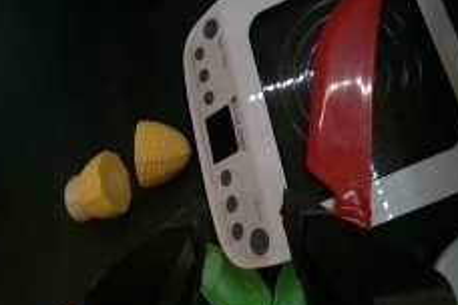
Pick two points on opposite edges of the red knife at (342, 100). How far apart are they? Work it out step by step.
Real size ≈ 3.5 cm
Opposite edges: (313, 99), (373, 103)
Apparent size = sqrt((373 - 313)^2 + (103 - 99)^2) = 60 px
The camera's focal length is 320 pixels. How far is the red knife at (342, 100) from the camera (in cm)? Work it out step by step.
Depth = focal length * real size / apparent size = 320 * 3.5 / 60 = 18.7 cm
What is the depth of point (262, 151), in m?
0.21
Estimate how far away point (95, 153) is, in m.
0.26
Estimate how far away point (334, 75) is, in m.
0.20
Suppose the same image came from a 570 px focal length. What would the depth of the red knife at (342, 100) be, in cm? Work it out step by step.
Depth = focal length * real size / apparent size = 570 * 3.5 / 60 = 33.2 cm
